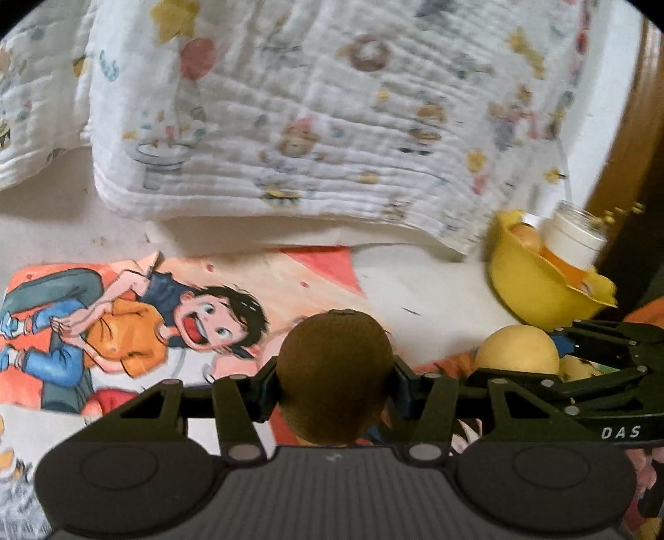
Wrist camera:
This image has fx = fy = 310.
- Is the kiwi at <334, 374> or the surface at <303, 230> the nearer one? Write null for anything that's not in the picture.
- The kiwi at <334, 374>
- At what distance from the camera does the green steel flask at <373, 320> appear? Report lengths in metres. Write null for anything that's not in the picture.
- null
